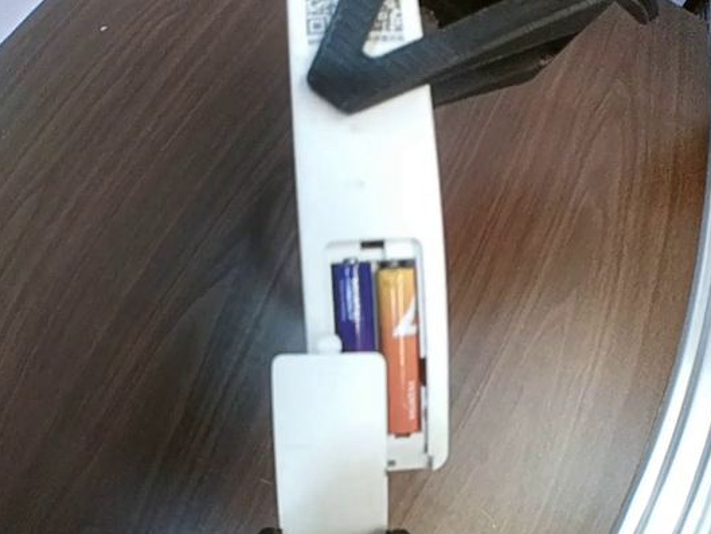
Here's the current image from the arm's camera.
[request] When the bluish-purple battery @ x=351, y=275 is moved to the QR label @ x=390, y=19, is the motion up or down in the image?
[reply] Up
[request] To bring the QR label @ x=390, y=19 over to the orange-red battery @ x=395, y=280, does the robot need to move it down or up in the image?
[reply] Down
